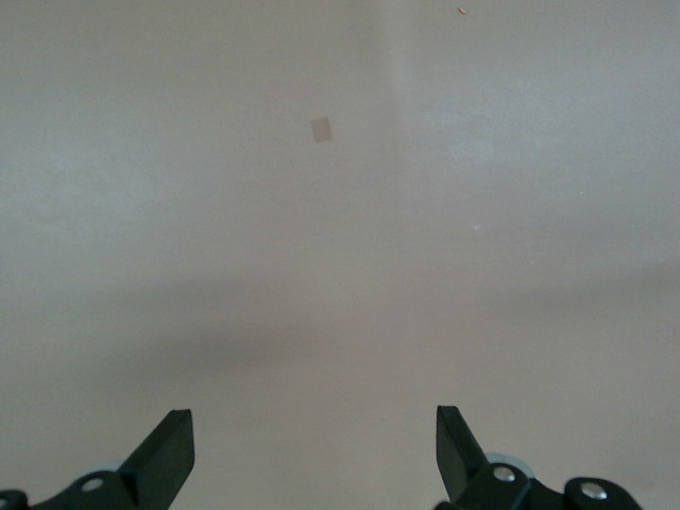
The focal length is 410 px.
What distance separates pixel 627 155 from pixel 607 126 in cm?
4.8

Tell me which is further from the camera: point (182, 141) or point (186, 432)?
point (182, 141)

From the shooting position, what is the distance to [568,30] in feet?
1.70

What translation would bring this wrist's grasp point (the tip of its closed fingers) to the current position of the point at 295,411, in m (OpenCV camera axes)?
(-0.059, 0.159, 0.434)

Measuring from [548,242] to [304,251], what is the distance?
13.16 inches

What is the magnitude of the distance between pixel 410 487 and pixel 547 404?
0.781ft

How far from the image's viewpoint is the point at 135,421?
598 millimetres

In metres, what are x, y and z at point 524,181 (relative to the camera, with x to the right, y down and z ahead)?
(0.242, -0.105, 0.548)

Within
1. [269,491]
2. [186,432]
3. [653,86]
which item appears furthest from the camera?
[269,491]

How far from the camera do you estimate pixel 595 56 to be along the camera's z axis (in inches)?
20.62

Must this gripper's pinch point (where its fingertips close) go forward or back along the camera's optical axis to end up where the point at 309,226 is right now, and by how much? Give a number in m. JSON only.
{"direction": "forward", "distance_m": 0.393}

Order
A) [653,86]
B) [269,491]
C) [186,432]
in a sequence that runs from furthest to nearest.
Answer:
[269,491] > [653,86] > [186,432]

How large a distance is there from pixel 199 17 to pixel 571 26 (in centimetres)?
47.1

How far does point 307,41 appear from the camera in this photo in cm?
52.0

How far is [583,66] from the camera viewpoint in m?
0.53

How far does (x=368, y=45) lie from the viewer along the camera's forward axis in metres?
0.52

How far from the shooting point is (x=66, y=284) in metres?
0.57

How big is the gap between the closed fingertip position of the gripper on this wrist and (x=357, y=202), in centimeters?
41.4

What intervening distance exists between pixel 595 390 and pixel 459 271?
27.1 centimetres

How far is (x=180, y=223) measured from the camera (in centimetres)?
55.6

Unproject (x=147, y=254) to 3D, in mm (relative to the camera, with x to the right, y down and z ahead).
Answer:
(-269, -7, 562)

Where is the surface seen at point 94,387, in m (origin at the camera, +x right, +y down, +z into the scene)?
(-0.360, 0.184, 0.589)

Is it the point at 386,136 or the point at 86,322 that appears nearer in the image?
the point at 386,136

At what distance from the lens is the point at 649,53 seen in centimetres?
52.3

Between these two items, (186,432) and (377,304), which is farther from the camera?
(377,304)

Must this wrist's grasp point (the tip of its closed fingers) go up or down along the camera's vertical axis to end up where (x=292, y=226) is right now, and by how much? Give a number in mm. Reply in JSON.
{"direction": "up", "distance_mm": 107}

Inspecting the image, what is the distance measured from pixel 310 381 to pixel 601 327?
1.381 feet
